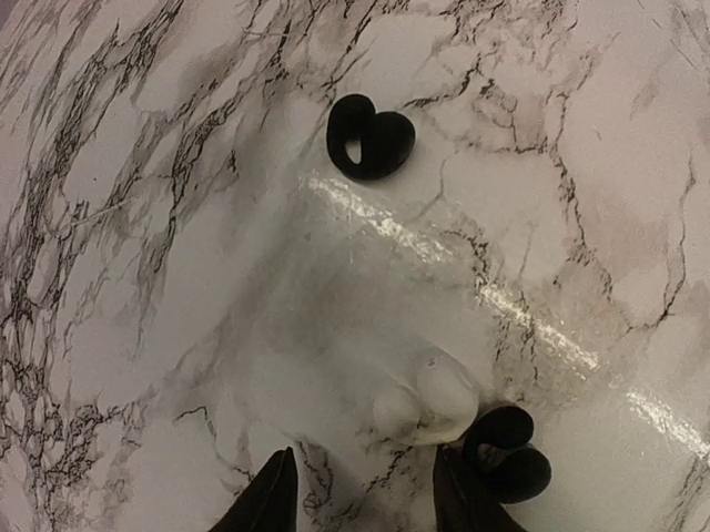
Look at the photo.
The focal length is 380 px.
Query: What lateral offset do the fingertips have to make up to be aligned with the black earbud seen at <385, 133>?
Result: Right: 0.5 centimeters.
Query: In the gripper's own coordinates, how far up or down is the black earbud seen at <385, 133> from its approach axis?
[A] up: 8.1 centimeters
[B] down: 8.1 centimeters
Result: [A]
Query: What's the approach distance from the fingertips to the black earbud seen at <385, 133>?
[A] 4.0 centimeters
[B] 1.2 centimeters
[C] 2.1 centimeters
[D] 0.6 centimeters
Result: [A]
